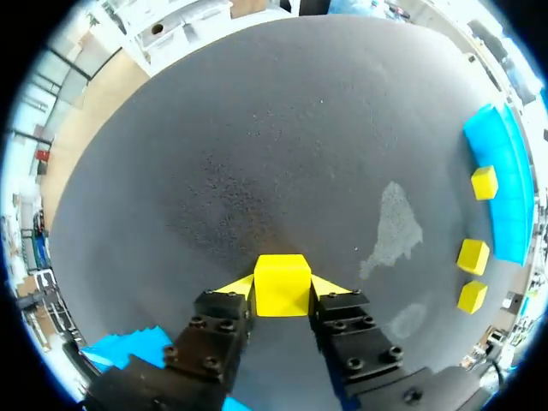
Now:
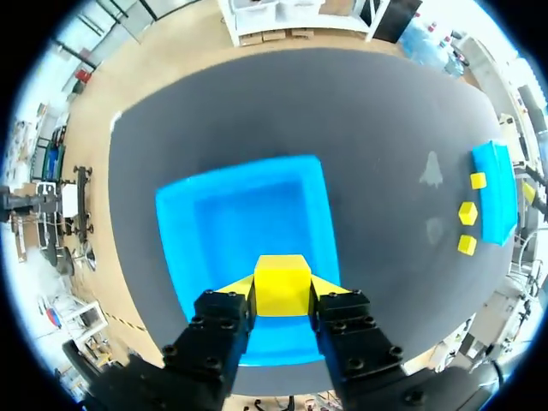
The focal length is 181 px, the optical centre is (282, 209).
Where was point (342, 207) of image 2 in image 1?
hidden
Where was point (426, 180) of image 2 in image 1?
[380, 262]
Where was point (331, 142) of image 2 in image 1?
[161, 276]
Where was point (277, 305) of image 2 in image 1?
moved
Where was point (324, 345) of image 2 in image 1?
on the gripper
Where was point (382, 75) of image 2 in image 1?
[238, 70]
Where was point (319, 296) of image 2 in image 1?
on the gripper
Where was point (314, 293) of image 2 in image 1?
on the gripper
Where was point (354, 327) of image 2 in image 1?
on the gripper
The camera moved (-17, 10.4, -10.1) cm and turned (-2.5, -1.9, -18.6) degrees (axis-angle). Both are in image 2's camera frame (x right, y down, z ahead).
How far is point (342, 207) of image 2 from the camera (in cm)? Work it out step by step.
Match in image 1: hidden, so can't triangulate
Depth ≈ 22.1 cm
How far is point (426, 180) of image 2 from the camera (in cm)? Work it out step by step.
Match in image 1: (380, 262)
Lens distortion: too large to triangulate
Depth ≈ 21.9 cm
